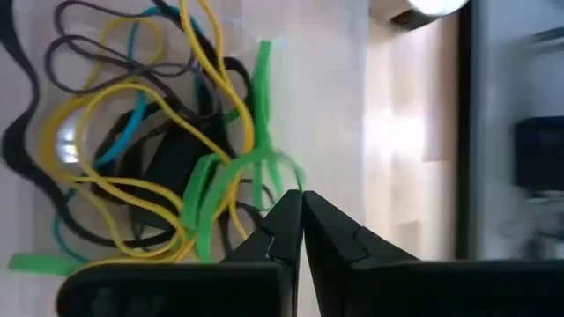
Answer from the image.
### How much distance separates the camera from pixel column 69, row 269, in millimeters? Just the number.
135

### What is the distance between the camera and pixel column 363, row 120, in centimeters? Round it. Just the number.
23

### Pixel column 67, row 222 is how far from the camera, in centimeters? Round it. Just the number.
13

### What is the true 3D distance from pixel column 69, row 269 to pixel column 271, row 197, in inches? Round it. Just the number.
4

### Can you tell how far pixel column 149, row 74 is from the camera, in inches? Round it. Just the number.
6

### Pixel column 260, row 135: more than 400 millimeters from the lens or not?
No

